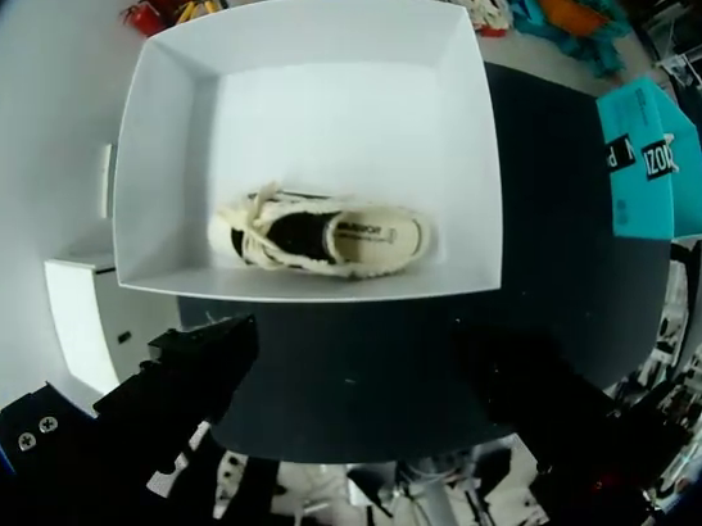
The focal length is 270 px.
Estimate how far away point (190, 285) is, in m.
0.23
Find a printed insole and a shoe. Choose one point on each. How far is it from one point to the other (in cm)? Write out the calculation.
Printed insole: pixel (368, 236), depth ≈ 31.9 cm
Shoe: pixel (281, 230), depth ≈ 28.1 cm
Gap across the image ≈ 9.5 cm
Depth gap = 31.9 - 28.1 = 3.8 cm
Straight-line distance = √(gap across the image² + depth gap²) = √(9.5² + 3.8²) = 10.2 cm
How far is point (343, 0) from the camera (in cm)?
21.0
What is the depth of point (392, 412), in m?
0.35
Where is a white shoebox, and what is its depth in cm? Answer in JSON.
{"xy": [352, 95], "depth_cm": 34.1}
